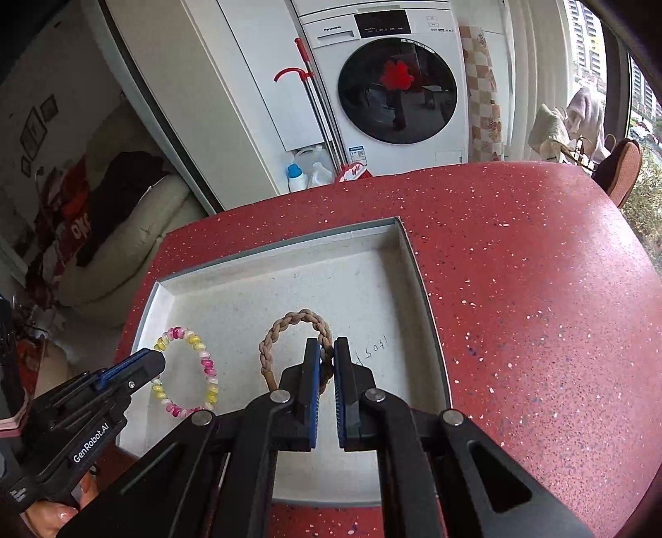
(1) Is it the spot at pixel 268,156 or the spot at pixel 130,229 that's closer to the camera?
Solution: spot at pixel 130,229
(2) I need to know which is nearer the camera, the spot at pixel 436,372 or the spot at pixel 147,190.
Solution: spot at pixel 436,372
(3) Depth estimate for the washing machine seen at 389,83, please. I need it in centimetres. A rough figure will do. Leave out the unit.
Solution: 74
(4) Roughly how much farther back than the spot at pixel 459,290 is the spot at pixel 447,103, in centimetres? A rough figure will do. Leave out the unit.
Solution: 58
(5) Along the viewing direction, how far away is the spot at pixel 464,328, in centimetres? A rough figure will do. Leave out the unit.
Solution: 17
